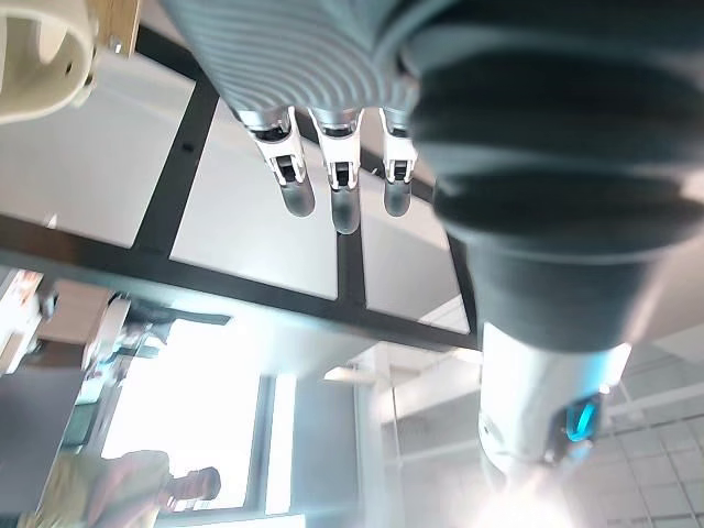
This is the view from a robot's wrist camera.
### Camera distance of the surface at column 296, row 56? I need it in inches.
2.4 in

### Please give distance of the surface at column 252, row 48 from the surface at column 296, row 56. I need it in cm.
0.8 cm

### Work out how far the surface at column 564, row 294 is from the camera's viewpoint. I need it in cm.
5.9 cm

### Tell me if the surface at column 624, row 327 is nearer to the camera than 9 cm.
Yes

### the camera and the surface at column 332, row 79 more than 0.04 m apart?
Yes

